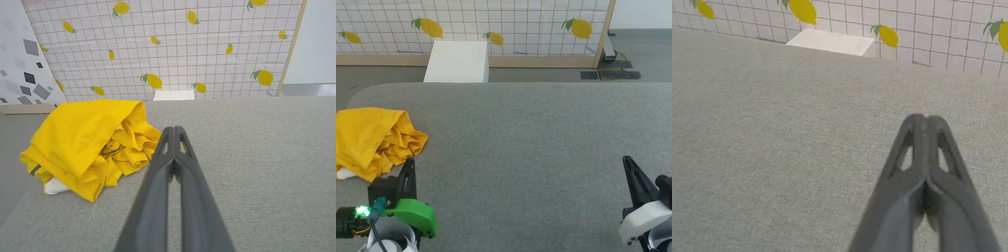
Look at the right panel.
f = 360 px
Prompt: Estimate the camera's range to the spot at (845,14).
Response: 99.7 centimeters

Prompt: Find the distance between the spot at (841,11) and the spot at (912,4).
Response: 20.9 centimeters

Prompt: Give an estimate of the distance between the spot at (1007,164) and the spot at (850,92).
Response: 18.1 centimeters

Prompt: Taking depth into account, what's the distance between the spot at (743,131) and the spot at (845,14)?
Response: 72.6 centimeters

